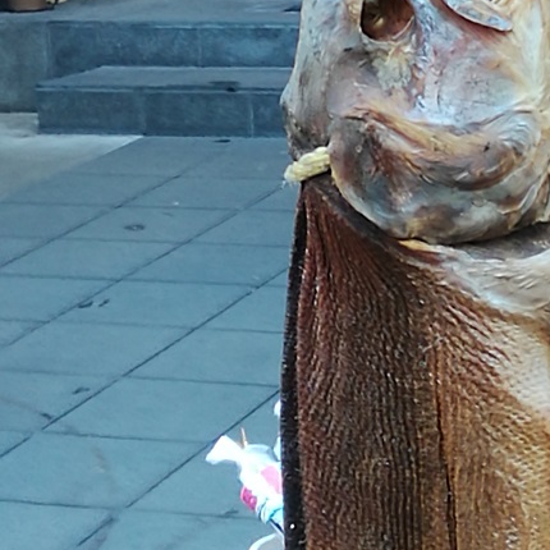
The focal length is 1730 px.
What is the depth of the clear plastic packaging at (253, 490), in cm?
261.5
